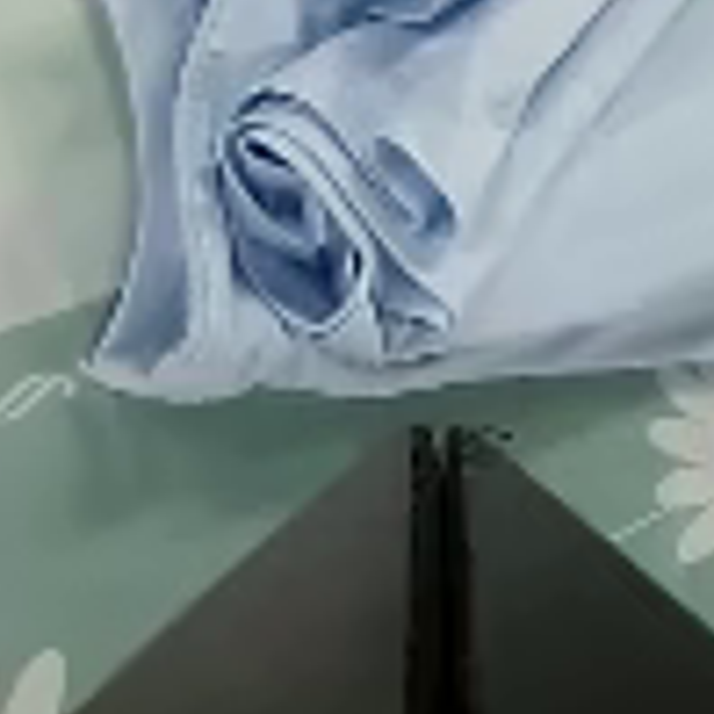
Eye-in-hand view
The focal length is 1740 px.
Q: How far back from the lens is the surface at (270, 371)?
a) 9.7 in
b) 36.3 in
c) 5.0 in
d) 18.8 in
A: d) 18.8 in
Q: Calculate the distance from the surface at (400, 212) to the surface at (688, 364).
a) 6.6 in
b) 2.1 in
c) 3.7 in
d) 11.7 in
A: a) 6.6 in
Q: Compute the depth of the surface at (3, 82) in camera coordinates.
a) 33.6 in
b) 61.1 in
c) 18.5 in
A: c) 18.5 in
